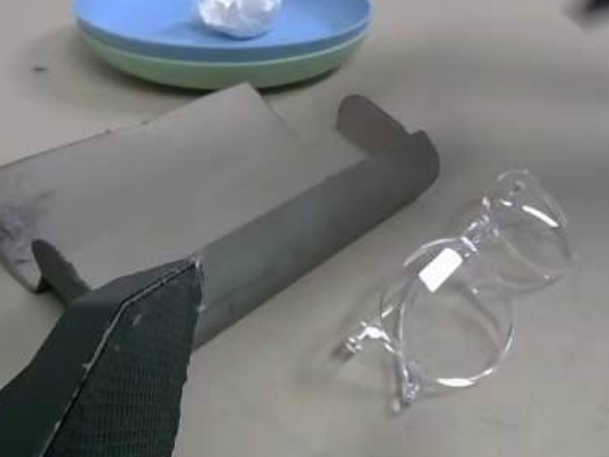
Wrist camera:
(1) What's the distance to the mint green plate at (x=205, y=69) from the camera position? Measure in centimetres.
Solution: 37.7 centimetres
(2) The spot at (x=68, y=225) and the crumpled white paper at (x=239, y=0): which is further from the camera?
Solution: the crumpled white paper at (x=239, y=0)
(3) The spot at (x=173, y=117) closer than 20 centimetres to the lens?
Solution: no
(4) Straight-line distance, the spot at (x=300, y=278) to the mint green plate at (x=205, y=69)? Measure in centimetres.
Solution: 17.7 centimetres
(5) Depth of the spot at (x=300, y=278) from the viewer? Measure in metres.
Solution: 0.253 metres
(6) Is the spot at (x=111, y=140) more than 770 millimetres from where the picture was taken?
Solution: no
